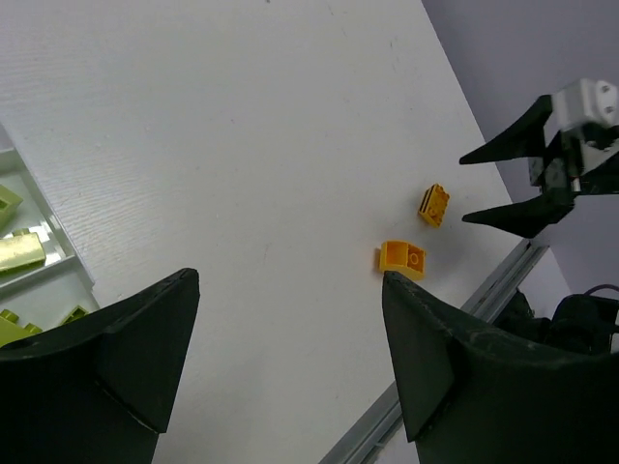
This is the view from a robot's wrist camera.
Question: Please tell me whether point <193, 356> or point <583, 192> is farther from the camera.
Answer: point <583, 192>

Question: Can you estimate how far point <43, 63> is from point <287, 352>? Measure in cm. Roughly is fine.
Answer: approx. 33 cm

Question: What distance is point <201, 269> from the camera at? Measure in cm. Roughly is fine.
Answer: approx. 34 cm

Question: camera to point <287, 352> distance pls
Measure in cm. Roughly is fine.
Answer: approx. 37 cm

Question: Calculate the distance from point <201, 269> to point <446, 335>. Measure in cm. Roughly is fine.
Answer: approx. 28 cm

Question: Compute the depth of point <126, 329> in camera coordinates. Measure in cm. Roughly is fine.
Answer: approx. 9 cm

